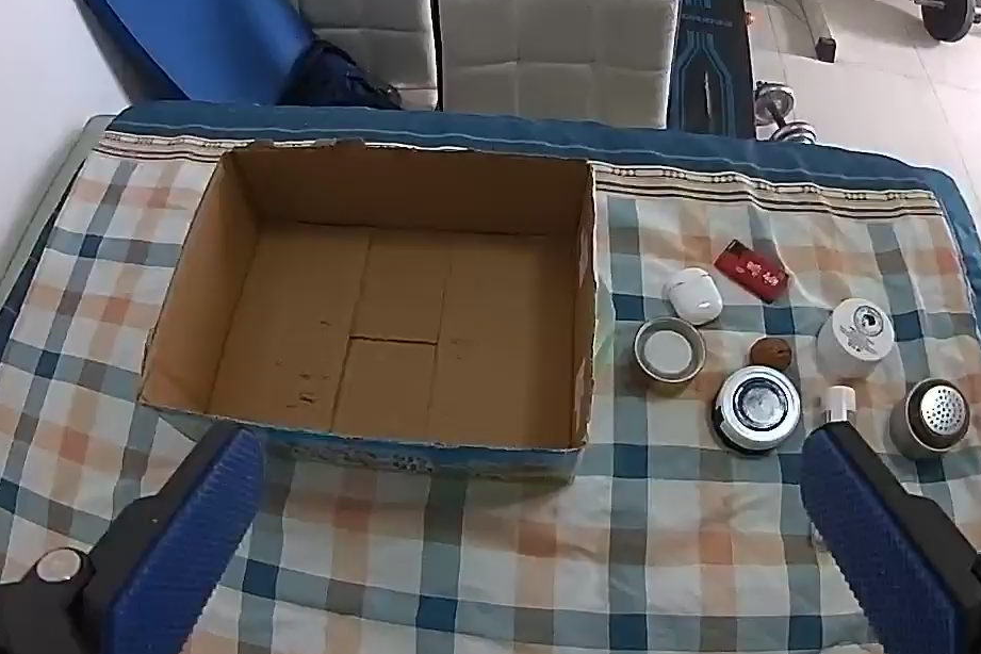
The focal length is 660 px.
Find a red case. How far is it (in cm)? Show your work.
Pixel: (740, 263)
Edges: (722, 252), (784, 289)
Apparent span = sqrt((784 - 722)**2 + (289 - 252)**2) = 72 px
Physical span ~ 7.0 cm
Distance = focal length * physical span / apparent span = 660 * 7.0 / 72 = 64.2 cm
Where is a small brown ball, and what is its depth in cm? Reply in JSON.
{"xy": [770, 349], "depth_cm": 54.9}
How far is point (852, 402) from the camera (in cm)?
51.7
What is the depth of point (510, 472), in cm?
47.6
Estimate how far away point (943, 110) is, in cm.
182.8
